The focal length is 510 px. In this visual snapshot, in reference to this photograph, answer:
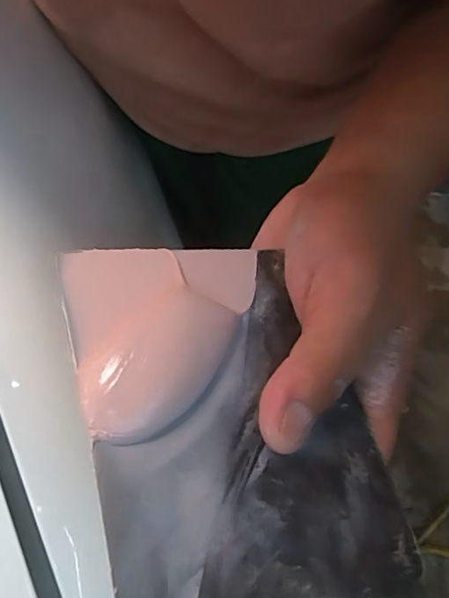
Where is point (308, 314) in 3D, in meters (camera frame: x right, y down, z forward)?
(0.029, 0.006, 0.179)

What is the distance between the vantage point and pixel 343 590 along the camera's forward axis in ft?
0.501

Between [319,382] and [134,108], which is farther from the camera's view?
[134,108]

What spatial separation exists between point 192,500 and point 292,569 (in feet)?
0.120

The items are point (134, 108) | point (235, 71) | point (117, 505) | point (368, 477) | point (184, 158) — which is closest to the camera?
point (117, 505)

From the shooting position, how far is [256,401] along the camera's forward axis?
17.8cm

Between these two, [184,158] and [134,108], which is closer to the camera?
[134,108]

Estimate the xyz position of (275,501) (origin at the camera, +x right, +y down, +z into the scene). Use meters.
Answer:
(0.016, 0.065, 0.162)

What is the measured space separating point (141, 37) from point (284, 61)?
0.301ft

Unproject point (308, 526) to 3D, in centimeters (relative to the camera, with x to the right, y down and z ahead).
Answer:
(2.7, 7.2, 16.0)

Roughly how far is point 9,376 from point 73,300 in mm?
80

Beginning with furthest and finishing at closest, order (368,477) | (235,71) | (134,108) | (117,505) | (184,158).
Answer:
(184,158) > (134,108) > (235,71) > (368,477) > (117,505)

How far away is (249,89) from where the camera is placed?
371mm

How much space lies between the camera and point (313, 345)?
17.0 cm

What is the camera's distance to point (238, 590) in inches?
5.73

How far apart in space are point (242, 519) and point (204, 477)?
0.017 metres

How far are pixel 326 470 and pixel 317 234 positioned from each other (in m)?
0.081

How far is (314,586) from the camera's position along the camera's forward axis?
0.498ft

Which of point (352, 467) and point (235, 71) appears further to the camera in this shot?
point (235, 71)

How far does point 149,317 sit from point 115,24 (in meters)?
0.237

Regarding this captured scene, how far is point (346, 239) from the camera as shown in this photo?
0.177 m

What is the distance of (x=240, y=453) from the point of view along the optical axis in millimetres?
168

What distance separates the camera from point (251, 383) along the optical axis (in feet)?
0.594
